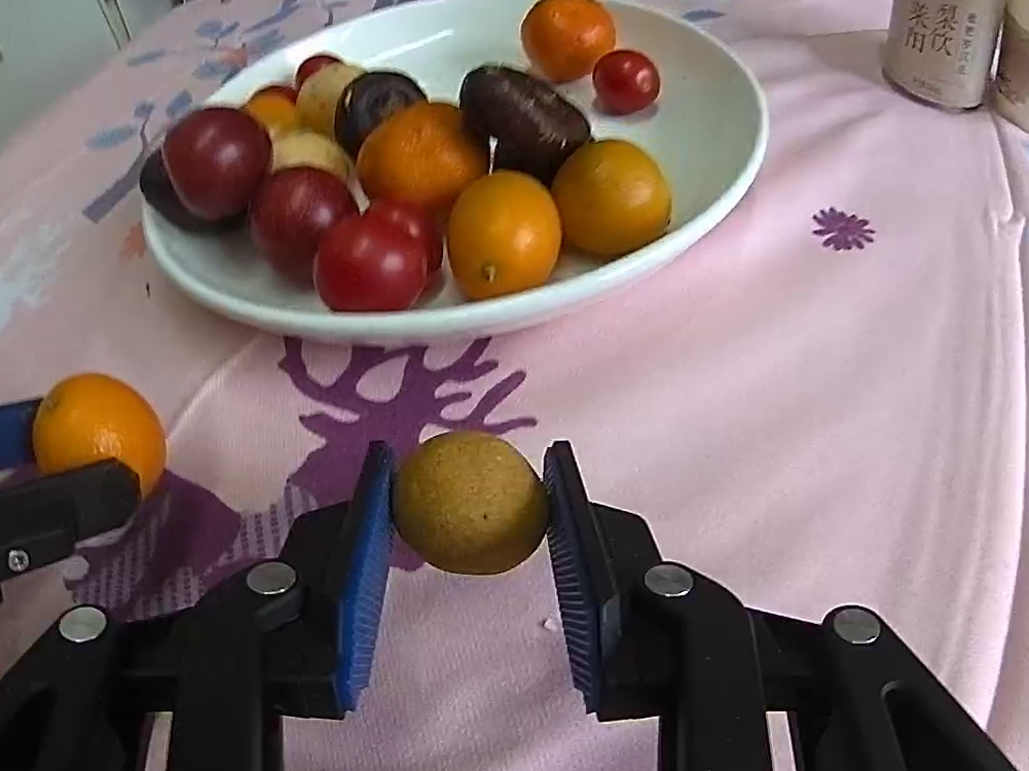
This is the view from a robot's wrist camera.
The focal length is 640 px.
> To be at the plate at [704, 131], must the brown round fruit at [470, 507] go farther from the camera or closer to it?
Farther
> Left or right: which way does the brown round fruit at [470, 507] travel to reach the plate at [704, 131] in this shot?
Right
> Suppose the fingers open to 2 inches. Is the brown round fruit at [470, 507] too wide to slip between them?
No
